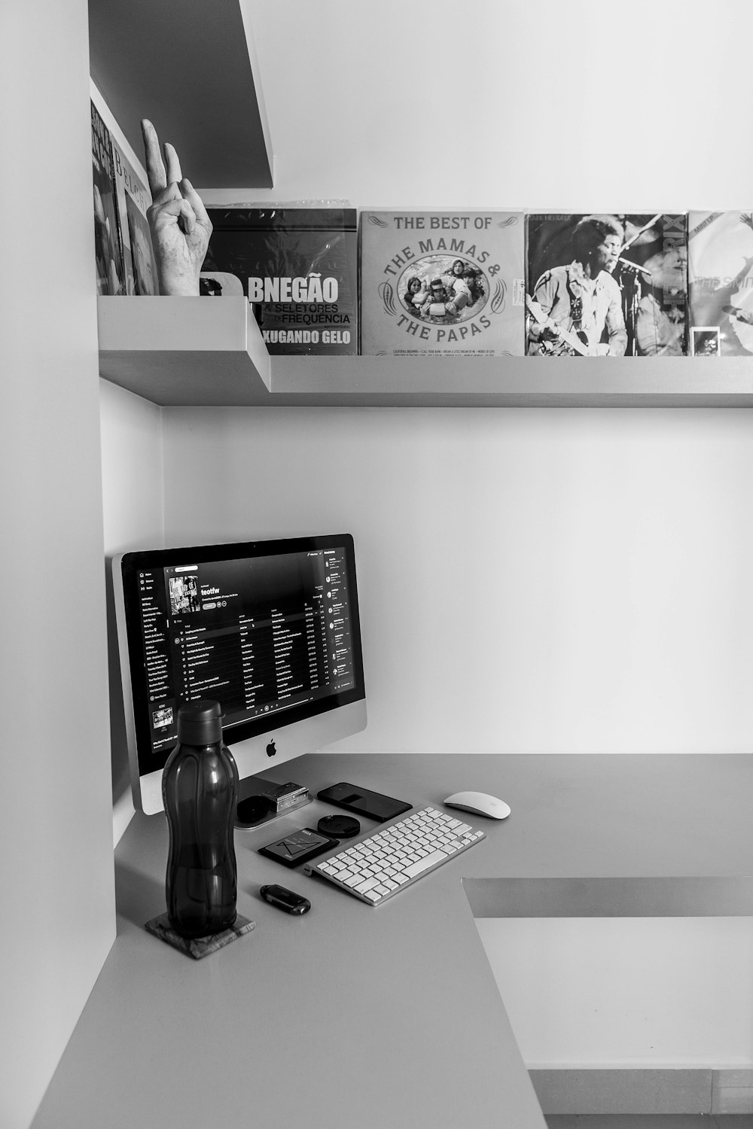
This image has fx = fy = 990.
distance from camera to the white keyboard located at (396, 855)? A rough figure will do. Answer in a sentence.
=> That's 5 ft.
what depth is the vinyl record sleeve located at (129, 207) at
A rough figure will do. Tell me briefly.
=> 5 ft or so.
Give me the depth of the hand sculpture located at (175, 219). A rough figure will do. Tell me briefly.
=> Around 5 ft.
